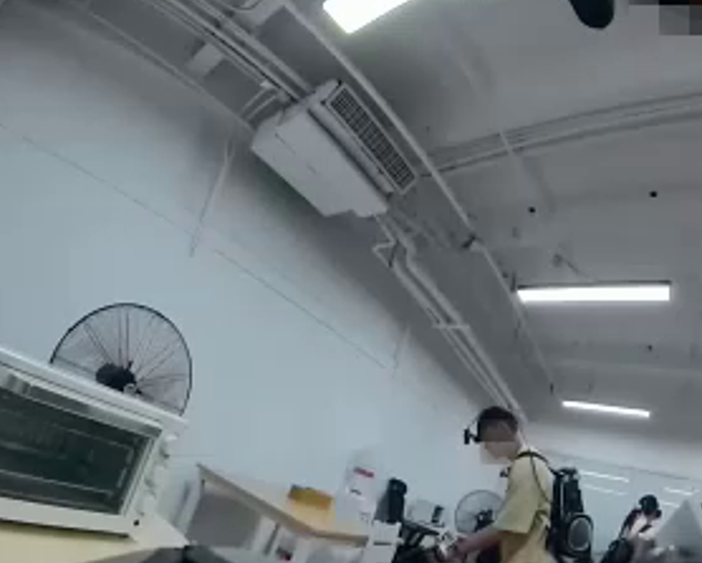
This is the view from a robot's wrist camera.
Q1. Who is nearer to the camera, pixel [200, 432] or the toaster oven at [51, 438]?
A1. The toaster oven at [51, 438].

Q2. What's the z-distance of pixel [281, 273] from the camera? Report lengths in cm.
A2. 290.9 cm.

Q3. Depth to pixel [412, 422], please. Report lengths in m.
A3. 4.414 m.

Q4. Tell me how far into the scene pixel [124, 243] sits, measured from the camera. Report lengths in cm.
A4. 194.1 cm.

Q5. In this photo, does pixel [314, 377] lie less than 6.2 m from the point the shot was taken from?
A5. Yes.

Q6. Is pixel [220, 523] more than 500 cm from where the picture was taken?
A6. No.

